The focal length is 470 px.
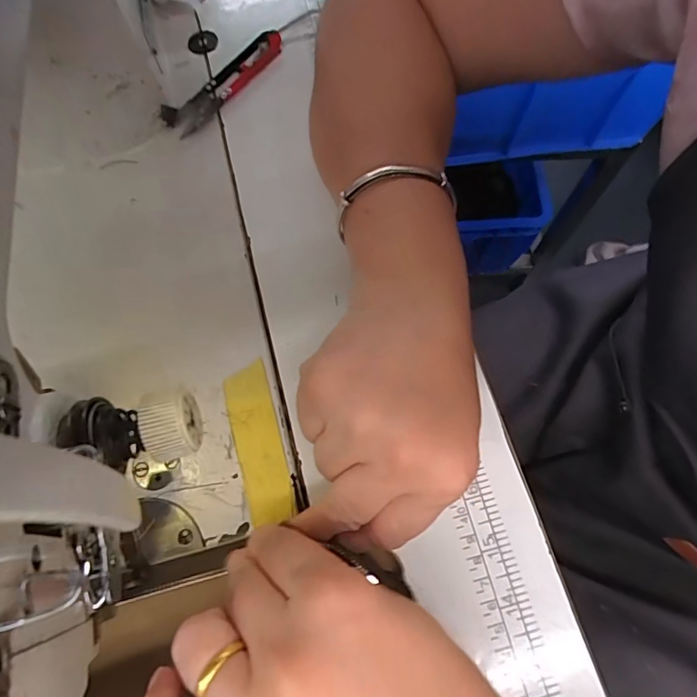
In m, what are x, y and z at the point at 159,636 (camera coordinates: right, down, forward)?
(-0.089, 0.136, 0.224)

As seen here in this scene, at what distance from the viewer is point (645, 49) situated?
0.733 ft

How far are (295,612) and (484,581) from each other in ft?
0.382

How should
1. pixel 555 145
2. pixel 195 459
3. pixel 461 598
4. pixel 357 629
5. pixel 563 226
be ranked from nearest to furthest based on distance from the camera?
1. pixel 357 629
2. pixel 461 598
3. pixel 195 459
4. pixel 555 145
5. pixel 563 226

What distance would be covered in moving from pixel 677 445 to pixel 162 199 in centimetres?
36.4

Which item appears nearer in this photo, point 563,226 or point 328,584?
point 328,584

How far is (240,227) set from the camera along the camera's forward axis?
0.301 metres

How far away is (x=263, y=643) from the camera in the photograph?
6.03 inches

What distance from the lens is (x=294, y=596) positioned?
0.162 metres

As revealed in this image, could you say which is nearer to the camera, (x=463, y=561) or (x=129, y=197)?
(x=463, y=561)

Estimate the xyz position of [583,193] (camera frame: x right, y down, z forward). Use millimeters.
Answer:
(380, -251, 768)

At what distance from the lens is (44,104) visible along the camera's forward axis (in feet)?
0.906

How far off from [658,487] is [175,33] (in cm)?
49.1

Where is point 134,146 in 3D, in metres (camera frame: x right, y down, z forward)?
(-0.143, -0.135, 0.317)

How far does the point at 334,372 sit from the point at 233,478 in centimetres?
10.4

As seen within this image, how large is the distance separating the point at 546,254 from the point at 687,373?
0.725 meters

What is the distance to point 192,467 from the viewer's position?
0.252 m

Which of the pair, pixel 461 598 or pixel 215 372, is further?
pixel 215 372

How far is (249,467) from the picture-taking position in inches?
9.89

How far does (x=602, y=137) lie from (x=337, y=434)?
0.626 metres

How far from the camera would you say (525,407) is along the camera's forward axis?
0.407 m

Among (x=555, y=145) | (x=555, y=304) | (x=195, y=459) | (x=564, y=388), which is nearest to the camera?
(x=195, y=459)

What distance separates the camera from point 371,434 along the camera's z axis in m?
0.174
